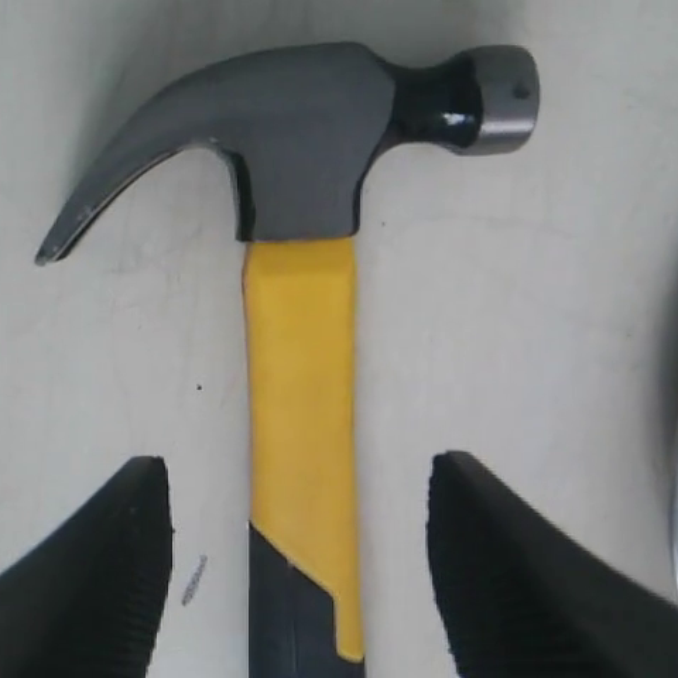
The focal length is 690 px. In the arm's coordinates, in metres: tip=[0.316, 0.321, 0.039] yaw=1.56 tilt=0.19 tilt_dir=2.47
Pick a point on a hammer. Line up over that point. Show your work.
Hammer: at (300, 120)
Where the gripper would land: (281, 440)
Offset right in the picture ≈ 0.002 m
Offset up in the picture ≈ 0.066 m
Picture right, in the arm's axes = (cos(yaw), sin(yaw)) = (cos(1.56), sin(1.56)) = (0.011, 1.000)
Picture up, in the arm's axes = (-sin(yaw), cos(yaw)) = (-1.000, 0.011)
Move = offset right × picture right + offset up × picture up = 0.002 × (0.011, 1.000) + 0.066 × (-1.000, 0.011) = (-0.066, 0.003) m
New position = tip + move = (0.316, 0.321) + (-0.066, 0.003) = (0.250, 0.324) m
Length of the move = √((-0.066)² + 0.003²) = 0.066 m
Lined up before moving (within 0.02 m)? 0.066 ≥ 0.02, so no
